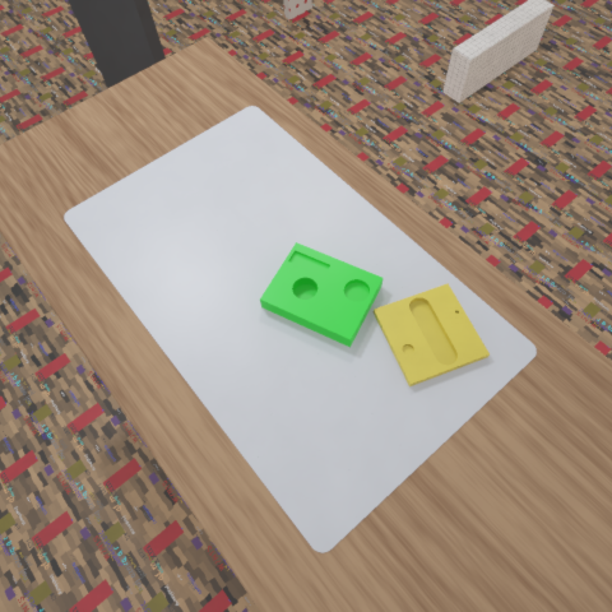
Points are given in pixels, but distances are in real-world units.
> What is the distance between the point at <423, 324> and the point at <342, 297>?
12 centimeters
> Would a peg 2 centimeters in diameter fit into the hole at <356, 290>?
yes
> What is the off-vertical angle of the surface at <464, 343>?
90°
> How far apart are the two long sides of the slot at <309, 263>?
2 centimeters
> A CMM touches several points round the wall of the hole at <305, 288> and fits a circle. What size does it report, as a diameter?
3 centimeters
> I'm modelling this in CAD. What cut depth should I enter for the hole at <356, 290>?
1 centimeter
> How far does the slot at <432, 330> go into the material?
1 centimeter
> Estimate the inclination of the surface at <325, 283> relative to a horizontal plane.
0°
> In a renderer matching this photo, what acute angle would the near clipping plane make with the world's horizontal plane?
28°
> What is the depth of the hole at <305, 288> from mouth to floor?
2 centimeters
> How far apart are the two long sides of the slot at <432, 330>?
3 centimeters
